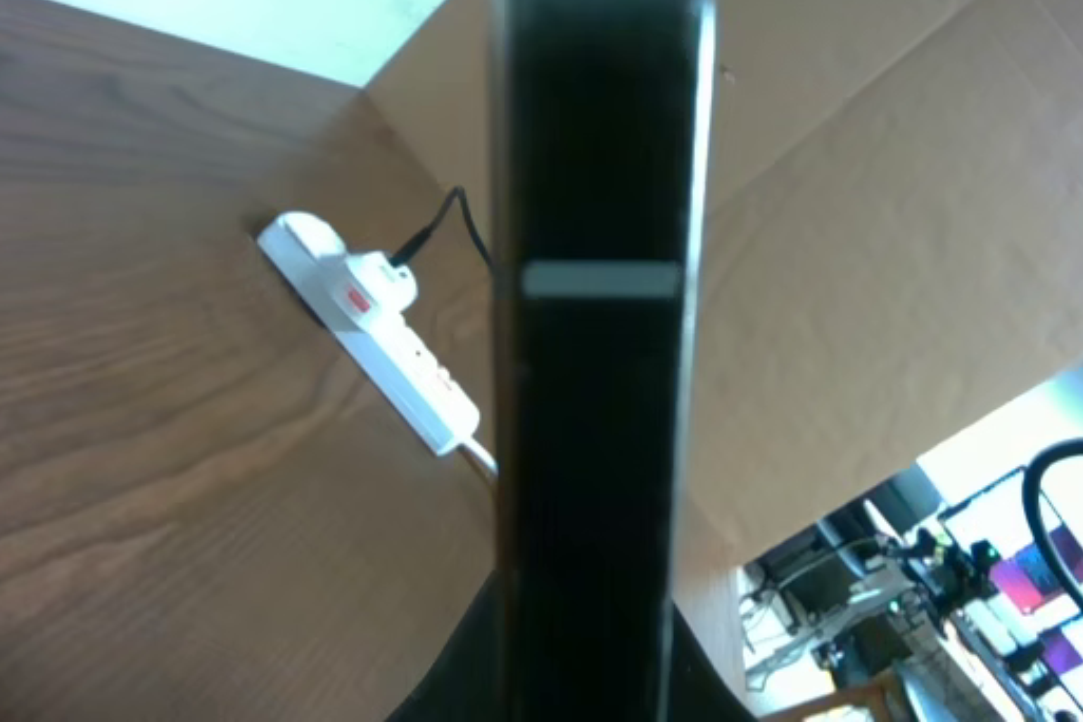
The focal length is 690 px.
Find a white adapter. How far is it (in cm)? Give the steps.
Pixel: (357, 292)
Endpoints: (294, 212), (476, 425)
Apparent size = √((476 − 294)² + (425 − 212)²) = 280 px
True size ≈ 20.4 cm
Distance = focal length × true size ÷ apparent size = 690 × 20.4 ÷ 280 = 50.3 cm
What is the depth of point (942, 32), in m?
0.735
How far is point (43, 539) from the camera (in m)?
0.251
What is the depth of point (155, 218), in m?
0.411
